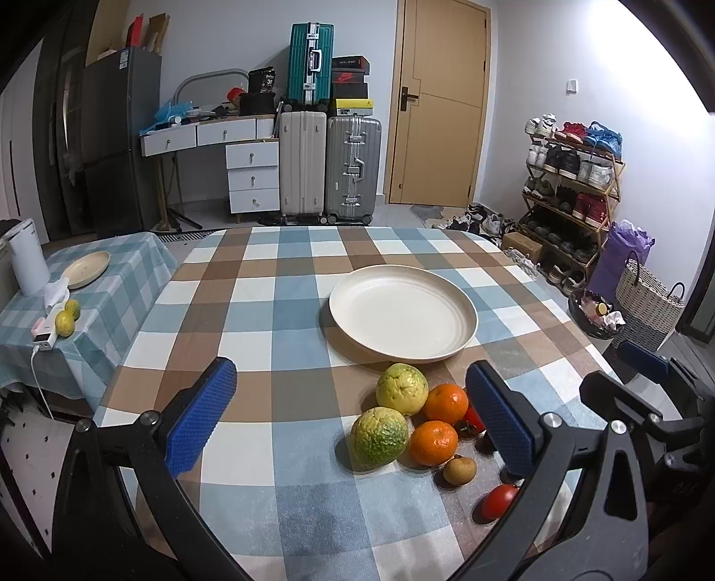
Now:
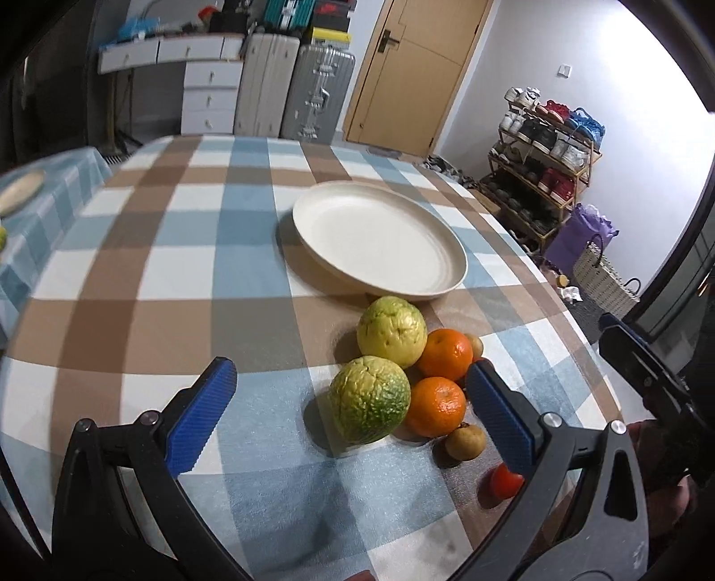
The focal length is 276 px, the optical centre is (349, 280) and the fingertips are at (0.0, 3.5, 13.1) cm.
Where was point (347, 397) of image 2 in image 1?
[359, 434]
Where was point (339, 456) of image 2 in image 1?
[359, 478]
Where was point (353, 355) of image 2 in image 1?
[370, 407]
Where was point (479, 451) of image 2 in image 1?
[471, 476]
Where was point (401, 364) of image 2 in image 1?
[403, 412]
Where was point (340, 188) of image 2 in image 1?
[369, 272]
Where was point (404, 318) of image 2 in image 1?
[406, 379]
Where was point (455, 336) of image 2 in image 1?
[451, 389]
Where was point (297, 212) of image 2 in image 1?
[333, 300]
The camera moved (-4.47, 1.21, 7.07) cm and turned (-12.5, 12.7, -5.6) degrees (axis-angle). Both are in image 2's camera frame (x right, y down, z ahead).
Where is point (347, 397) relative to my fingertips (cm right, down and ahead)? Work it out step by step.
In image 1: (359, 434)
Lens distortion: large, but it mostly cancels out here
Corrected for the turn = (359, 434) rotated by (12.5, -12.7, 5.6) degrees = (288, 362)
Disparity in x = 288 - 347 = -59 px
Pixels from centre = 288 - 349 = -61 px
Depth = (focal length * move right - pixels from centre * move ahead) / disparity = (276 * (-4.47) - (-61) * 7.07) / (-59) = (-1233.72 - (-431.27)) / (-59) = -802.45 / (-59) = 13.6 cm
Right of the camera ~ -0.1 cm
Down from the camera ~ 6.2 cm
From the fingertips = (right, down, depth) - fingertips = (-0.1, 6.2, 13.6) - (0.0, 3.5, 13.1) = (-0.1, 2.7, 0.5) cm
If I closed now, would that point be between the fingertips? no
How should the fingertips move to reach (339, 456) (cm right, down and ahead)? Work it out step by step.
In image 1: (359, 478)
Lens distortion: too large to triangulate
Estimated depth ~ 14.1 cm
Right of the camera ~ -0.6 cm
Down from the camera ~ 10.6 cm
From the fingertips = (right, down, depth) - fingertips = (-0.6, 10.6, 14.1) - (0.0, 3.5, 13.1) = (-0.6, 7.1, 1.0) cm
If I closed now, would that point be between the fingertips? no
